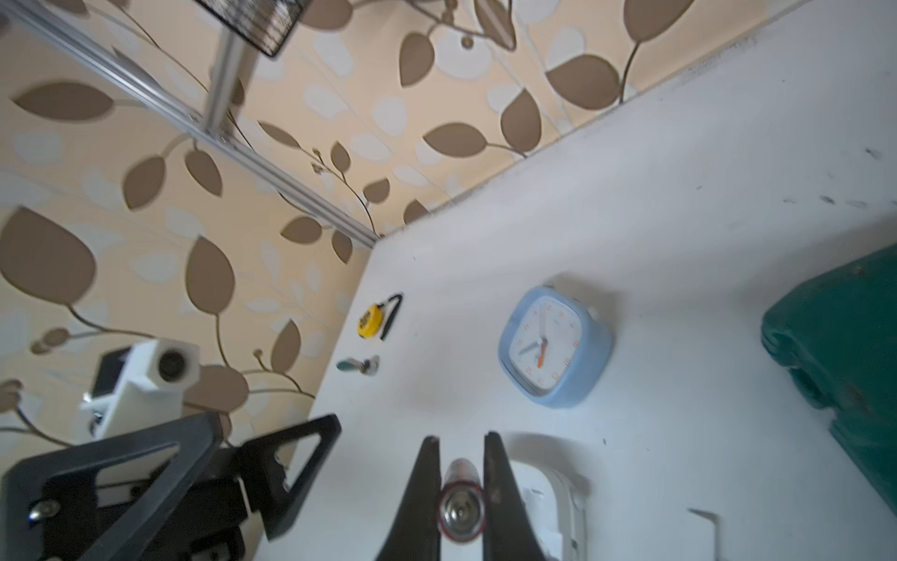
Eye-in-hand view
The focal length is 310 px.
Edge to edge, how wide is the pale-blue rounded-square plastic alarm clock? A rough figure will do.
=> 4 inches
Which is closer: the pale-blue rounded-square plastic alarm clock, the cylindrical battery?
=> the cylindrical battery
